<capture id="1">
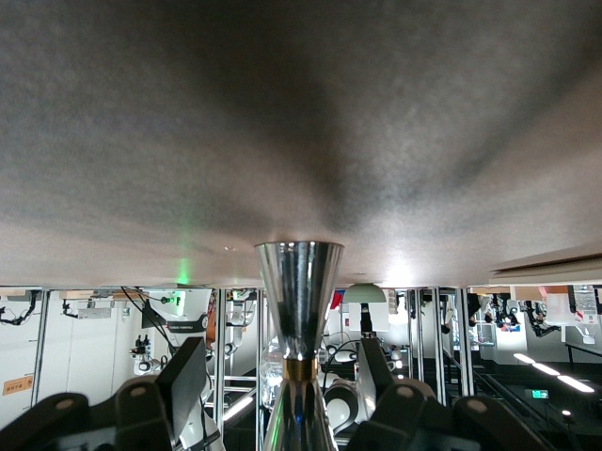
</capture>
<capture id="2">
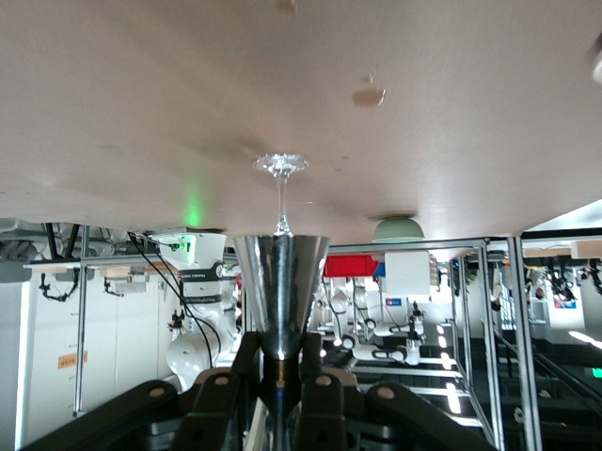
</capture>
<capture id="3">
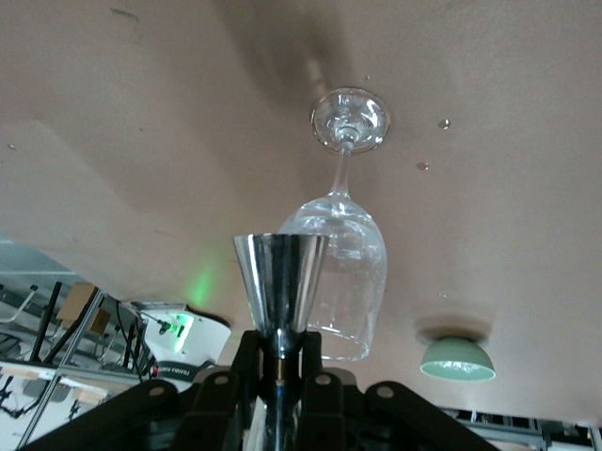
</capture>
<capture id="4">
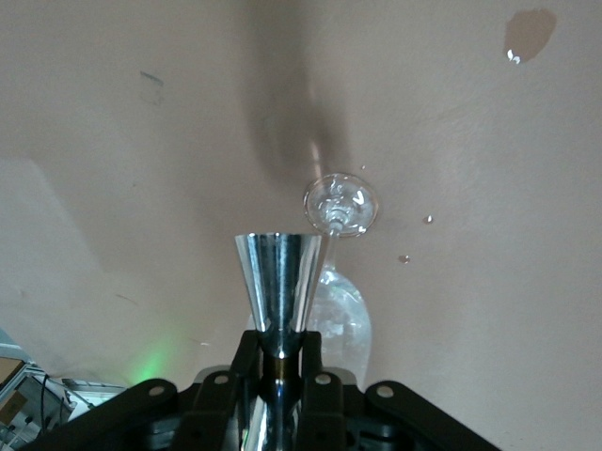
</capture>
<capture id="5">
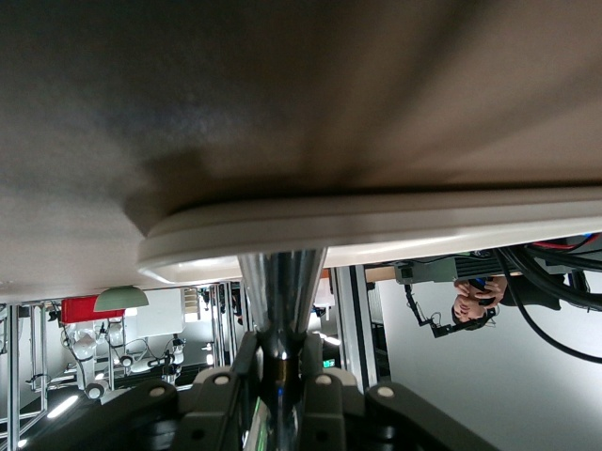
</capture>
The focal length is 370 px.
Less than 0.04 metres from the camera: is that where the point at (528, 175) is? Nope.
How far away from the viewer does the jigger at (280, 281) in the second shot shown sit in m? 0.143 metres.
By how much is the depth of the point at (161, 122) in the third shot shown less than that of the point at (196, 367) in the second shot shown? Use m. 0.593 metres.
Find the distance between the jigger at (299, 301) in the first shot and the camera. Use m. 0.151 metres.
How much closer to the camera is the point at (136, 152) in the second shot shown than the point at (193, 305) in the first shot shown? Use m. 0.754 metres.
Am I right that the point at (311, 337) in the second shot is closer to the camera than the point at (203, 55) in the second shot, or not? Yep.
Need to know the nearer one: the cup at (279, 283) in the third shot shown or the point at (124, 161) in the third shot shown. The cup at (279, 283) in the third shot shown.
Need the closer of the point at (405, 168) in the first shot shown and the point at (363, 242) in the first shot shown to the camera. The point at (405, 168) in the first shot shown.
